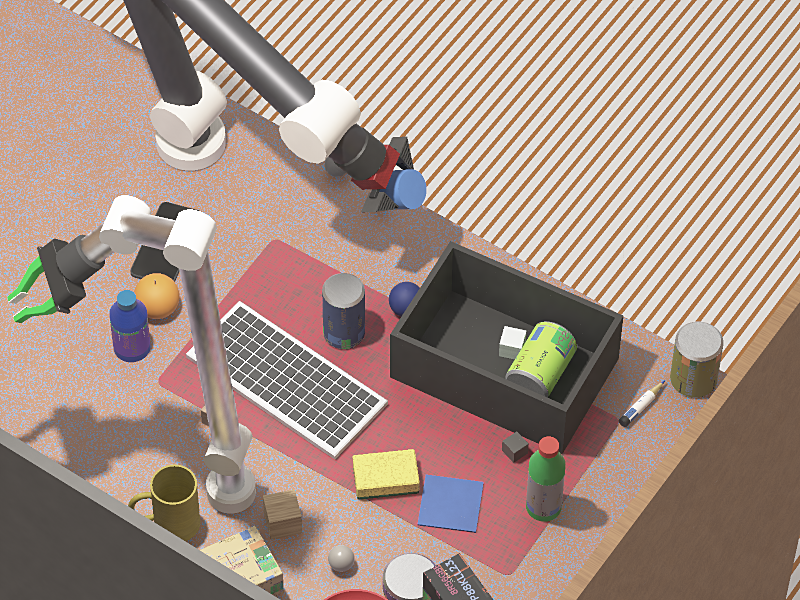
0.1m wide hole, the can at [543, 358] pass or not yes
Looking at this picture, how long is the can at [543, 358]? [meters] 0.11
Estimate how far from the lens the keyboard is. [meters] 4.88
